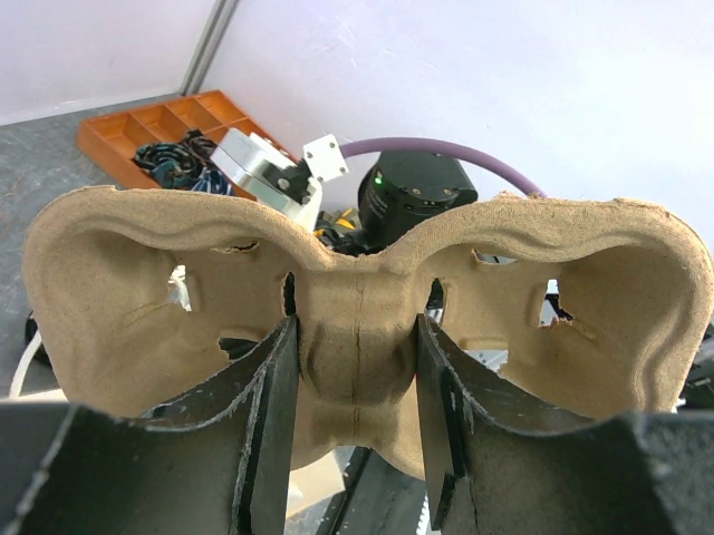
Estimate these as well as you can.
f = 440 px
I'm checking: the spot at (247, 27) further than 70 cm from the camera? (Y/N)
Y
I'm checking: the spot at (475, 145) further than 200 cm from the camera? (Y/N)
N
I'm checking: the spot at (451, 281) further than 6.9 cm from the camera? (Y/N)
Y
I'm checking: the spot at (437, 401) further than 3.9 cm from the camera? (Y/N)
Y
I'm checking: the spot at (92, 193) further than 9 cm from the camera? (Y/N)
Y
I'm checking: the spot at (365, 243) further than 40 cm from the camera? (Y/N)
N
